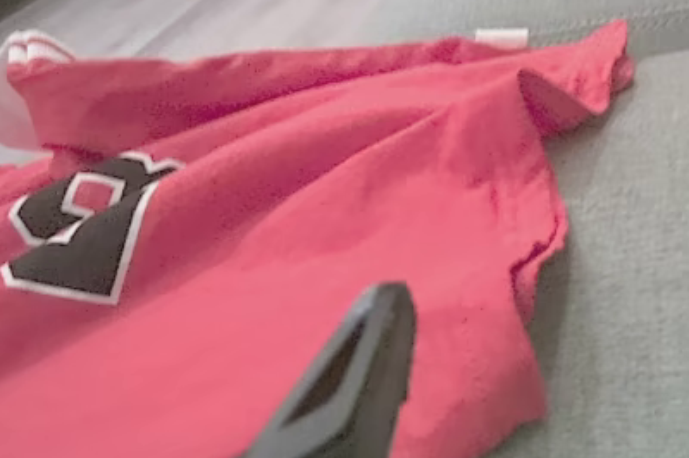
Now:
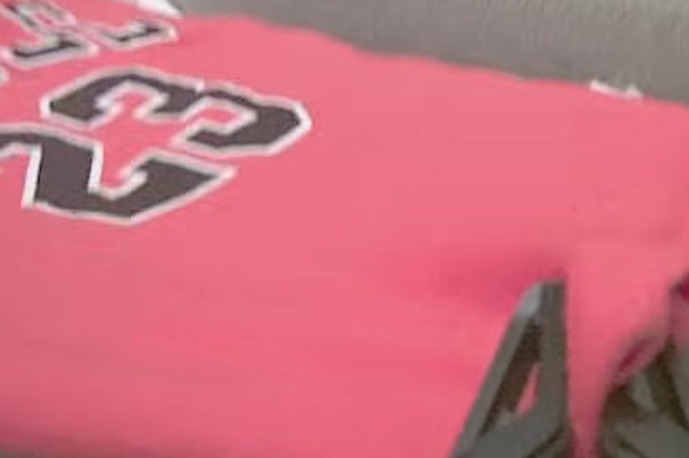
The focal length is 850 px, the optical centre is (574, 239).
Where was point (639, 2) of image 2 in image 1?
out of view
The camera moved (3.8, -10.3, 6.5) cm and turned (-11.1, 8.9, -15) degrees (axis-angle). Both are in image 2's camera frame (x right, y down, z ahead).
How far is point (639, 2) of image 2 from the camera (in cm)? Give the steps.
In image 1: out of view, so can't triangulate
Estimated depth: about 41.1 cm
